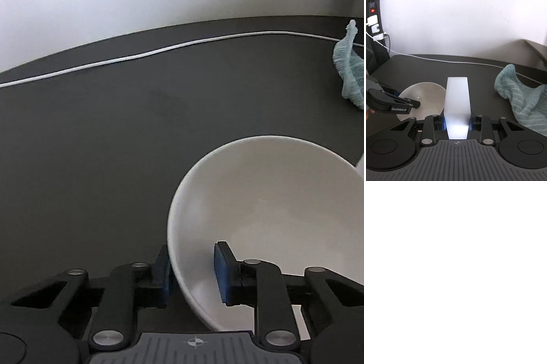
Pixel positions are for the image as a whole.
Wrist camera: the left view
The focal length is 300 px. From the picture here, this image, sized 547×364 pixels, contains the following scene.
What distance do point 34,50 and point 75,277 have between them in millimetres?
391

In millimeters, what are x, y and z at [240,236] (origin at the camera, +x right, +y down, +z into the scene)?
(35, 33, 172)

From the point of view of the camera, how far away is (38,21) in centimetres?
33.2

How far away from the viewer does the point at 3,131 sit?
0.277 m

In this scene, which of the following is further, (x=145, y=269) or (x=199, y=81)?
(x=199, y=81)

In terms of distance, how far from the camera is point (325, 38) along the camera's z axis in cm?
38.7

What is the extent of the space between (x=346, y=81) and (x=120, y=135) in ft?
0.799

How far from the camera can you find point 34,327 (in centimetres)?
5.9

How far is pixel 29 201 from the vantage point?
0.748 feet

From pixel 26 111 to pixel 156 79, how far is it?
0.154 meters

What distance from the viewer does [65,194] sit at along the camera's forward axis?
23.1 cm

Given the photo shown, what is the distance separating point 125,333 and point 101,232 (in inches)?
6.18

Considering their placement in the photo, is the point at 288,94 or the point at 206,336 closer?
the point at 206,336

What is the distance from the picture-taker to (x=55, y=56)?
1.179ft

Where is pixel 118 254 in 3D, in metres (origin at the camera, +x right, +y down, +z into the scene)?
(-0.045, 0.051, 0.201)

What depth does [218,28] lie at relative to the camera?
392 millimetres
